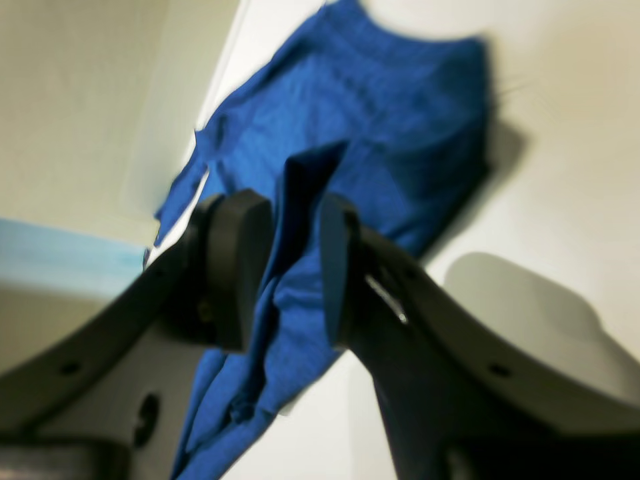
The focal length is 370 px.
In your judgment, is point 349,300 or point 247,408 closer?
point 349,300

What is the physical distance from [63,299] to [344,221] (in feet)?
3.238

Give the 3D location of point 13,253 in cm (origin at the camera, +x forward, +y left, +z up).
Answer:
(82.8, 72.9, -3.3)

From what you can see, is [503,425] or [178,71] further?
[178,71]

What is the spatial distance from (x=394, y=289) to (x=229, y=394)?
21.3 centimetres

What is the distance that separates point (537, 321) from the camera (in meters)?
0.121

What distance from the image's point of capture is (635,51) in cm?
11.6

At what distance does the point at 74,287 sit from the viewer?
0.874 metres

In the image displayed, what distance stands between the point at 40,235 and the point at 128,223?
271 mm

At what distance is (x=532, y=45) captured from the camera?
0.146 meters

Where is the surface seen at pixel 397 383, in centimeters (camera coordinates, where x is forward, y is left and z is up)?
(7.7, -1.6, -3.0)

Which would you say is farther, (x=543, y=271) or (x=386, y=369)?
(x=543, y=271)

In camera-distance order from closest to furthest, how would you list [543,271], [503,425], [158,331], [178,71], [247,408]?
[503,425] → [158,331] → [543,271] → [247,408] → [178,71]

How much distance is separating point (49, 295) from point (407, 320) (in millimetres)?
1013

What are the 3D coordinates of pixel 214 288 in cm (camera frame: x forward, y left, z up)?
(8.6, 2.5, -1.1)

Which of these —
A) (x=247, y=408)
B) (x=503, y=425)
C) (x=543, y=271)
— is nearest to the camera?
(x=503, y=425)

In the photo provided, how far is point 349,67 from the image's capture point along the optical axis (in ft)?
0.765

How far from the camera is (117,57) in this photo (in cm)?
58.8

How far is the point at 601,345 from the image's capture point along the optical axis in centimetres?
10.6

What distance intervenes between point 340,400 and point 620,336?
122 mm

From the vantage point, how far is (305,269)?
20.8 centimetres

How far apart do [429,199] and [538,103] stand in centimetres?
5.1

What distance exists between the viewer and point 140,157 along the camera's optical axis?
719 mm
